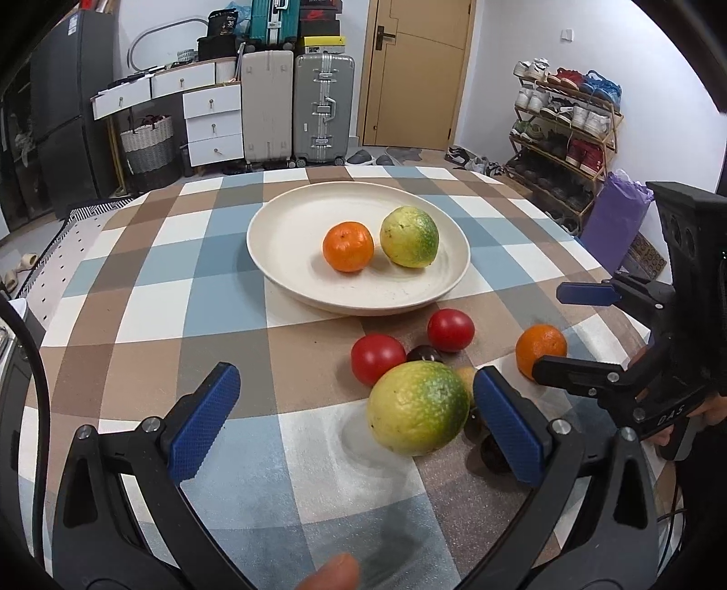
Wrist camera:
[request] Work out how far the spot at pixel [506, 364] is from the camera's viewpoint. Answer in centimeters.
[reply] About 17.8 cm
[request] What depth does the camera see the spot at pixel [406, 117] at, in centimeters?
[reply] About 199.7 cm
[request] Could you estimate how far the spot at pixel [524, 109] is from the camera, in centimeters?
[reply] About 117.0 cm
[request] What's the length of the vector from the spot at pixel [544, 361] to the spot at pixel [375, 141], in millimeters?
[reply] About 2323 mm
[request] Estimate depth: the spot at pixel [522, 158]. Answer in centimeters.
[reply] About 143.4 cm
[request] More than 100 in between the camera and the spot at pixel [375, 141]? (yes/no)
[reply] No
